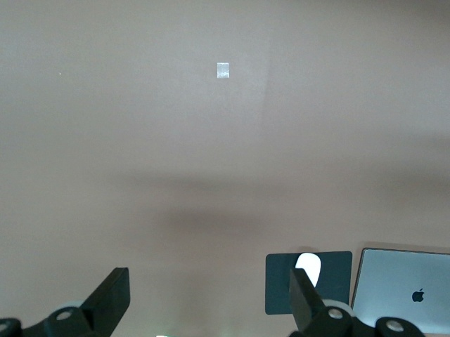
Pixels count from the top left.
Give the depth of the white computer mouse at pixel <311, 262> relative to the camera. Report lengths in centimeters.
Its depth is about 63.0 cm.
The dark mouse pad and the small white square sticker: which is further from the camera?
Looks like the dark mouse pad.
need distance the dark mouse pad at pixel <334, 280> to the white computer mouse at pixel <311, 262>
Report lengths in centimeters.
8.2 cm
